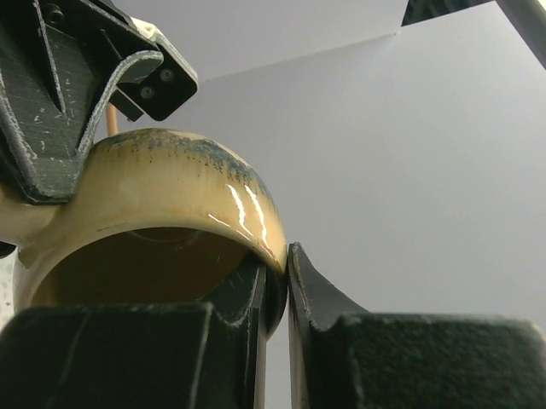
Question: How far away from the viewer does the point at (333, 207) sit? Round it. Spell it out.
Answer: seventy centimetres

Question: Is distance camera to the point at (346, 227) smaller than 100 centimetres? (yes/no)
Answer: yes

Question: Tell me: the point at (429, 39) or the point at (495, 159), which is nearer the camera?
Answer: the point at (495, 159)

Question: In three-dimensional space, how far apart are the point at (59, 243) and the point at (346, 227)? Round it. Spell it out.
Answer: sixty-two centimetres

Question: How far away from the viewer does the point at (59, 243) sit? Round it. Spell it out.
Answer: nine centimetres

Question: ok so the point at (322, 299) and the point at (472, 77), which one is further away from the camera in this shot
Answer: the point at (472, 77)

